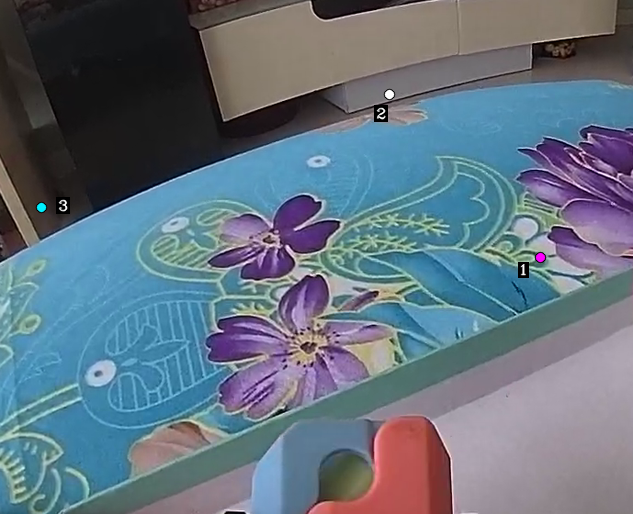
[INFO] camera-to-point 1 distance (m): 0.249
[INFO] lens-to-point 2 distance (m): 1.467
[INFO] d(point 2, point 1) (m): 1.299
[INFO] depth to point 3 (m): 1.021
